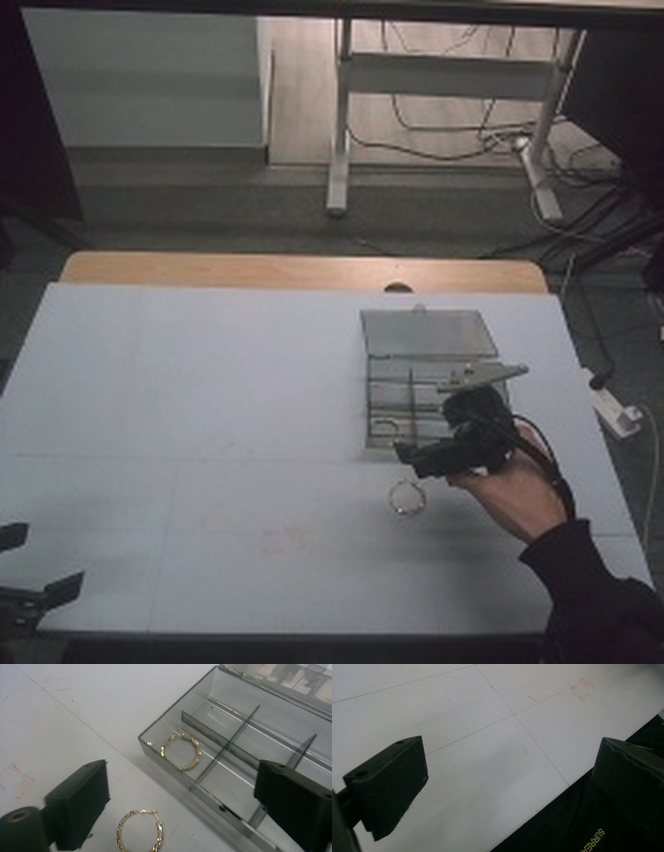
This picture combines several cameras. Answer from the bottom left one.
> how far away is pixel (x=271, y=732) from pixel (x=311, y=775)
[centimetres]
5.8 cm
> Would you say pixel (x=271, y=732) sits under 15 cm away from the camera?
no
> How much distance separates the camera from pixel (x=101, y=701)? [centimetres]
23.3 cm
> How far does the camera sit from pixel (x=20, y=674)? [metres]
0.270 m
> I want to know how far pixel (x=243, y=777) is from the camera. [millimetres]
172 mm
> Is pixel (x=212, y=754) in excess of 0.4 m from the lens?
no
